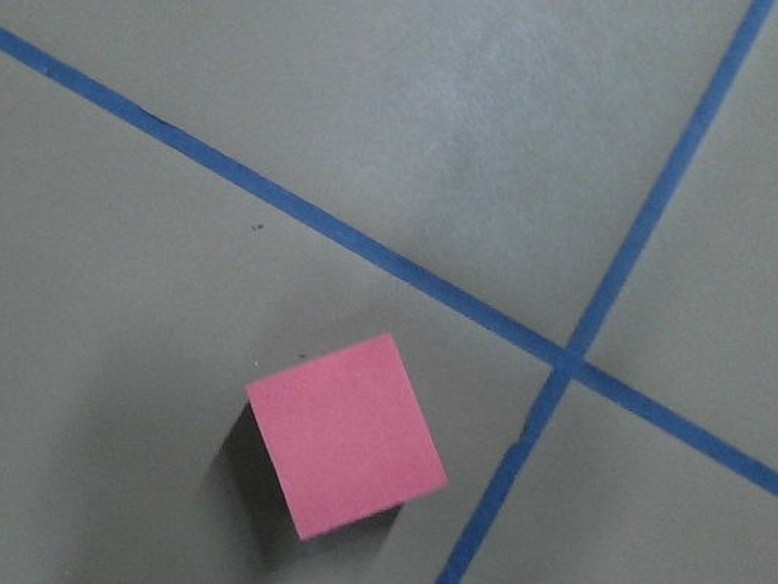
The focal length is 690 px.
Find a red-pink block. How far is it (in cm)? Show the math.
Position in the image: (342, 423)
Edge pixels: (318, 359), (375, 513)
Size in pixels = √((375 - 318)² + (513 - 359)²) = 164 px
Real size ≈ 6.1 cm
Distance = focal length × real size / size in pixels = 690 × 6.1 / 164 = 25.7 cm
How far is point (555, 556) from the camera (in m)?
0.314
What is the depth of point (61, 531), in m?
0.315
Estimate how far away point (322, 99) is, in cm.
32.9
